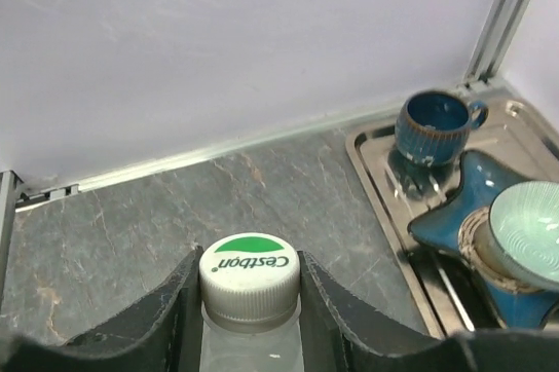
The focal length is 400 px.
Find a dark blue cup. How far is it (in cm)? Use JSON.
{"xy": [435, 125], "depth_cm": 49.3}
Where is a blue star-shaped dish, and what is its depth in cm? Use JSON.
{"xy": [487, 177], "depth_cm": 43.4}
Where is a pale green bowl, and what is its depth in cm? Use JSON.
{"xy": [537, 218], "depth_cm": 39.2}
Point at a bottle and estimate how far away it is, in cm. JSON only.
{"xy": [252, 362], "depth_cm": 13.2}
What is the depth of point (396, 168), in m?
0.505
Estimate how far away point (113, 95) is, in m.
0.514
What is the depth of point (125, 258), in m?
0.467
